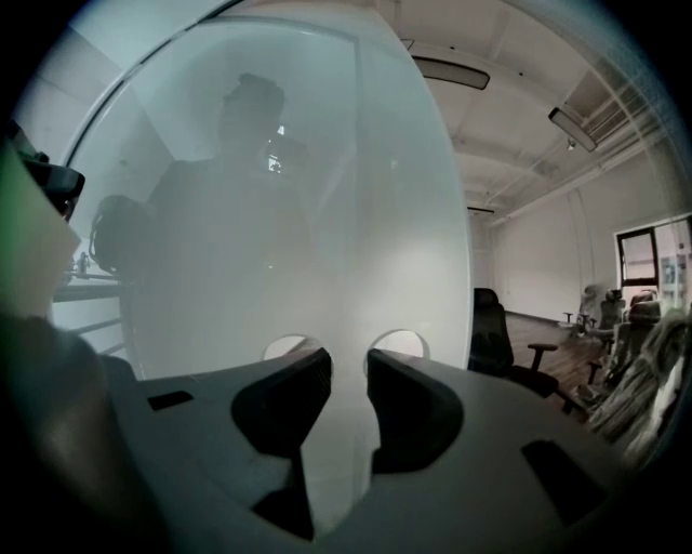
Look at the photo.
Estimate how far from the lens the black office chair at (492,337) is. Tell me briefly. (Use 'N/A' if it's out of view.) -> Close to 1.08 meters.
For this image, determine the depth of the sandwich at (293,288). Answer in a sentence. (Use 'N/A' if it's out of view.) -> N/A
